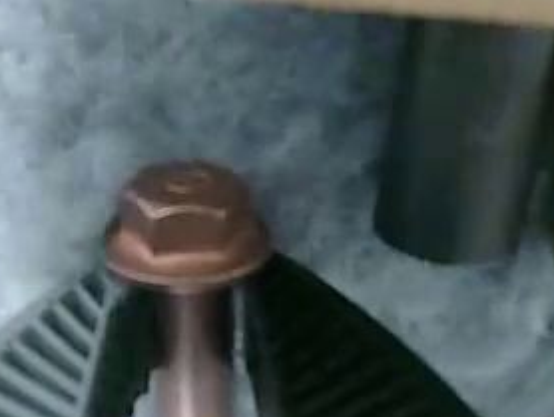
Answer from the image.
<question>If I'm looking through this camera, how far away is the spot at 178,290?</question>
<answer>The spot at 178,290 sits about 0.113 m away.</answer>
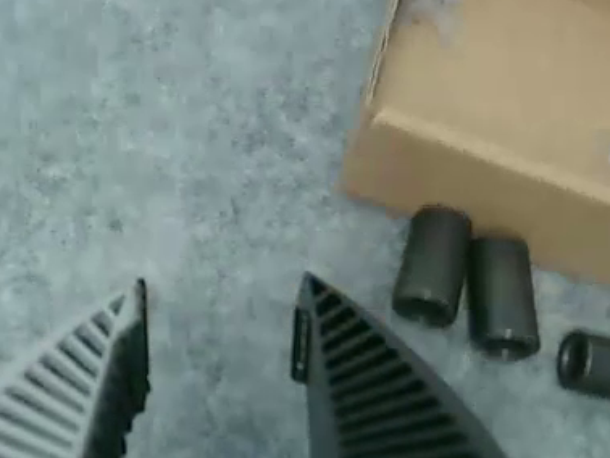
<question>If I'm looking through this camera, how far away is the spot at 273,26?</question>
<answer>The spot at 273,26 sits about 0.251 m away.</answer>
